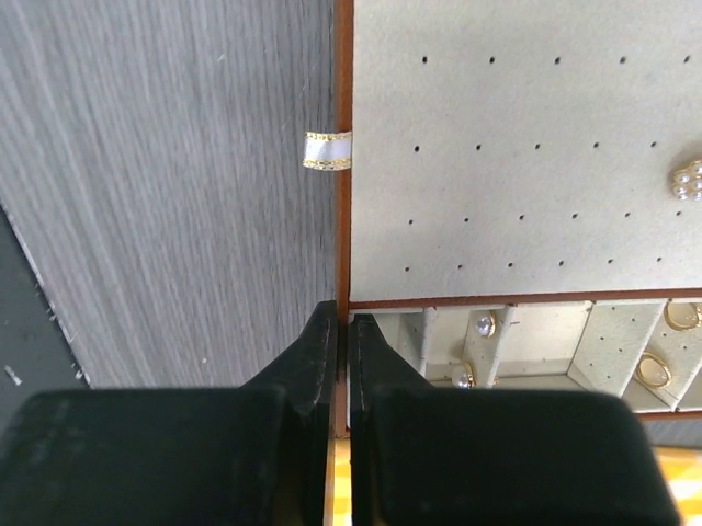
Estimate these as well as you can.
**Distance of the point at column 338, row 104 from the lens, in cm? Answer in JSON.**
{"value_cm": 9.6}

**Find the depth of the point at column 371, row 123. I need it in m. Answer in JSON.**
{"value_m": 0.094}

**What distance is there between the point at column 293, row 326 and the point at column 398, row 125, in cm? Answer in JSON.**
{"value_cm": 11.8}

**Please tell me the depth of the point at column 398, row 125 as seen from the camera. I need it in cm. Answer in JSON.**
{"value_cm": 9.5}

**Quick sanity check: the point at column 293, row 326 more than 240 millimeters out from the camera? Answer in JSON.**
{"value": false}

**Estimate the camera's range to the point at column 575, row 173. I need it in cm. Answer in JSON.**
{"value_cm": 10.4}

